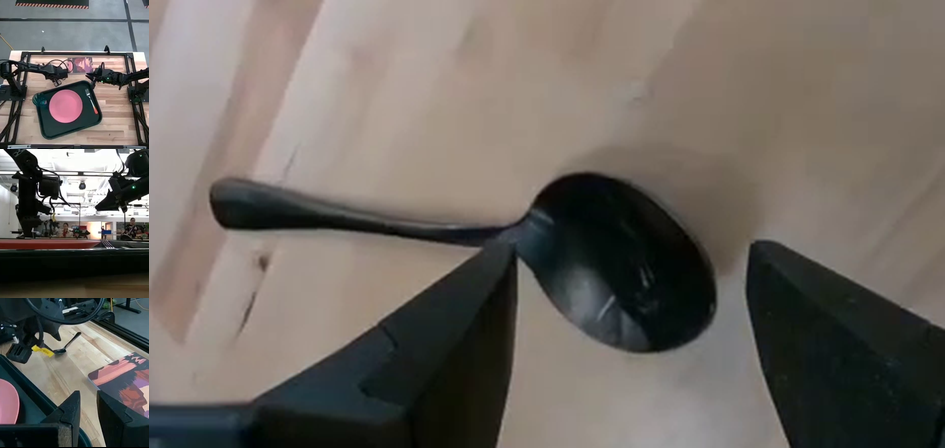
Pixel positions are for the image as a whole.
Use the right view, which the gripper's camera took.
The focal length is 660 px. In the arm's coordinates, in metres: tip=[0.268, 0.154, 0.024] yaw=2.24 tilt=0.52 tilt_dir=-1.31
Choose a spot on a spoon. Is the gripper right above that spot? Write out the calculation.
Spoon: at (617, 260)
Going straight down, the gripper lands at: (706, 224)
Gap right in the image ≈ -0.016 m
Gap up in the image ≈ -0.006 m
Image right, in the arm's axes = (cos(yaw), sin(yaw)) = (cos(2.24), sin(2.24)) = (-0.620, 0.784)
Image up, in the arm's axes = (-sin(yaw), cos(yaw)) = (-0.784, -0.620)
Move = gap right · image right + gap up · image up = -0.016 · (-0.620, 0.784) + (-0.006) · (-0.784, -0.620) = (0.015, -0.009) m
New position = tip + move = (0.268, 0.154) + (0.015, -0.009) = (0.283, 0.145) m
Distance to move = √(0.015² + (-0.009)²) = 0.017 m
Lined up (within 0.02 m)? 0.017 < 0.02, so yes
